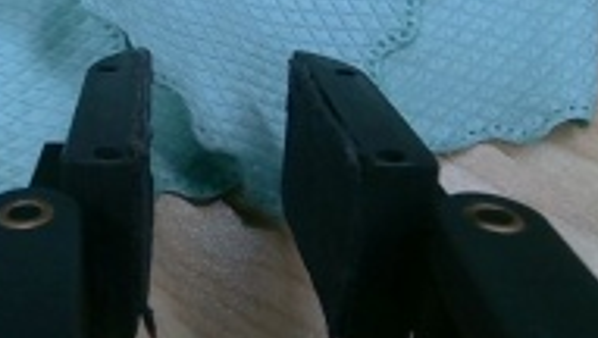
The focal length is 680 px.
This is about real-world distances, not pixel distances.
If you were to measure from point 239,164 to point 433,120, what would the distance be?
40 mm

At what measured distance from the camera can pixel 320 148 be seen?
8.2 centimetres

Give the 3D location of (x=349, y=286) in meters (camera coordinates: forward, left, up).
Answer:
(0.077, -0.005, -0.012)

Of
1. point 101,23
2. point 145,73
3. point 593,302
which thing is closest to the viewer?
point 593,302

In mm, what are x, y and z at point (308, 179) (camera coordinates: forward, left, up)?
(88, -1, -1)

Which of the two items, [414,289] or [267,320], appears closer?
[414,289]

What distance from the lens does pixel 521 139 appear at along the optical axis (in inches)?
5.00

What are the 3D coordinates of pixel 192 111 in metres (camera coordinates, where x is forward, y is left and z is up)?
(0.103, 0.016, 0.009)

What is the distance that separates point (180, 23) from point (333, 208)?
4.6cm

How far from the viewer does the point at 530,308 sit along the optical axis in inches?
2.45

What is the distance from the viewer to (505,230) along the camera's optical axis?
0.238 feet

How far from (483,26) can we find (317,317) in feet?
0.201

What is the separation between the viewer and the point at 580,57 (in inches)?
5.16

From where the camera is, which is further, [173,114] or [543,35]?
[543,35]

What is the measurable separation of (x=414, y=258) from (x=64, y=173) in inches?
1.49

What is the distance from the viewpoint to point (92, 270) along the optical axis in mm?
71

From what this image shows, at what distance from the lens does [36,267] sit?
0.197 feet

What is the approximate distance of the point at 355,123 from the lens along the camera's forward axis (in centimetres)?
7.9

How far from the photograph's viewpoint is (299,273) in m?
0.114

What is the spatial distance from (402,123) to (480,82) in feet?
0.175

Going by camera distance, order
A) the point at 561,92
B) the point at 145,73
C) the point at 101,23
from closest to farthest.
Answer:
1. the point at 145,73
2. the point at 101,23
3. the point at 561,92

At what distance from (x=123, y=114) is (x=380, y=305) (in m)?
0.035
